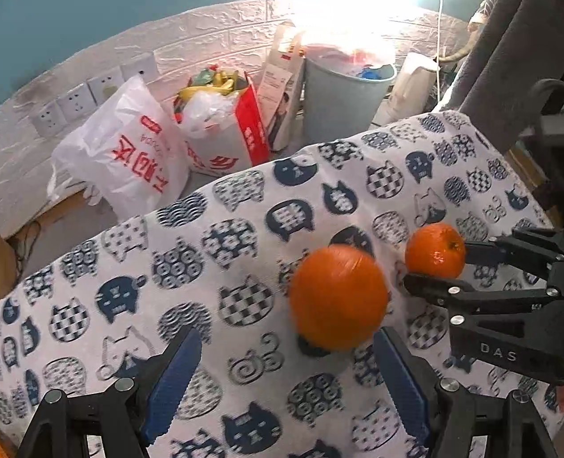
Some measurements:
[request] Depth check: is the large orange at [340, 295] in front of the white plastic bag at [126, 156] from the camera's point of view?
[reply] Yep.
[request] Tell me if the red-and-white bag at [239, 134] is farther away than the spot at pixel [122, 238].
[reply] Yep.
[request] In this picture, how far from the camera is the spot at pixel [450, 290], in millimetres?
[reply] 136 mm.
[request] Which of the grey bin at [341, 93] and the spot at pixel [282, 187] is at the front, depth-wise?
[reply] The spot at pixel [282, 187].
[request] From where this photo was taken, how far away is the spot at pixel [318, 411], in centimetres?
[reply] 16.1 cm.
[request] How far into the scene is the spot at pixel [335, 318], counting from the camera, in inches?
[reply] 5.9 in.
